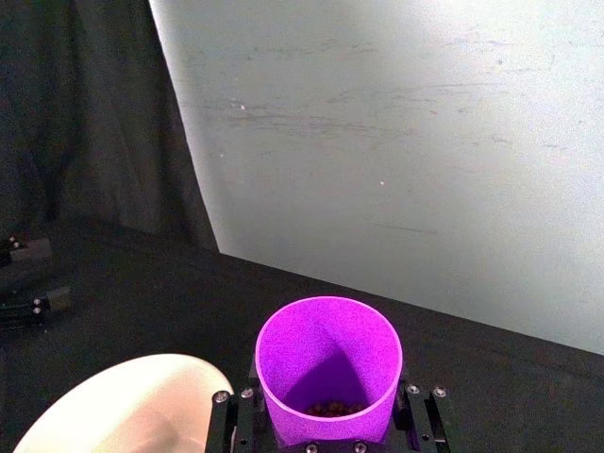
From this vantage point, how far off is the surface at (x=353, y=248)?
It's 81.0 centimeters away.
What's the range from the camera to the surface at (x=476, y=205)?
Looks like 64.0 centimeters.
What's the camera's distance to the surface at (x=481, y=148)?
That's 59.9 centimeters.
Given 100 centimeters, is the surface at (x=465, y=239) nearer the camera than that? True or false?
True.
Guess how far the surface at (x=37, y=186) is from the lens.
It's about 76.7 centimeters away.
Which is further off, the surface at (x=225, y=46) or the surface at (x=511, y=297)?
Probably the surface at (x=225, y=46).
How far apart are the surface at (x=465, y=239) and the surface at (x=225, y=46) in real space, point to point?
61.9 centimeters or so.
